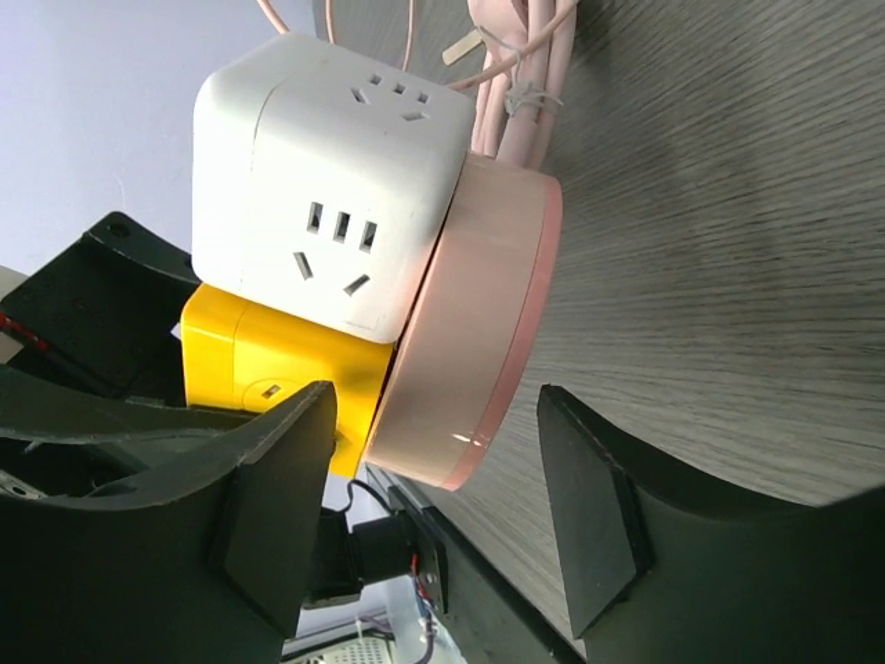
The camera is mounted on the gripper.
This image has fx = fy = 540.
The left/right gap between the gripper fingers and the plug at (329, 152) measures 2.2cm to the left.
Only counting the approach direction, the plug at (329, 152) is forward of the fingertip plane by 2.1cm.
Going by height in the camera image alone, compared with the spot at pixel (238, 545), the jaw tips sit higher.
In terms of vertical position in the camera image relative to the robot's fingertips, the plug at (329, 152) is further up.
